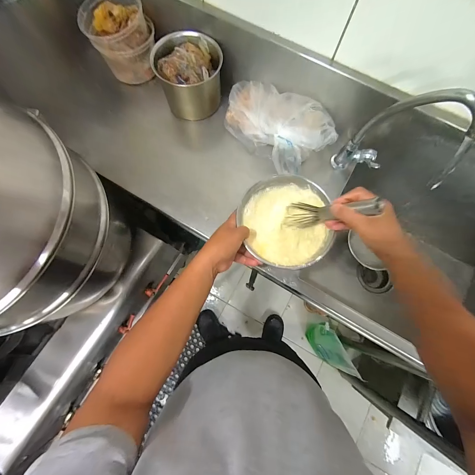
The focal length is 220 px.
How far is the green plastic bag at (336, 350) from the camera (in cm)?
111.8
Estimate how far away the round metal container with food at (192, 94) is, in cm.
54.1
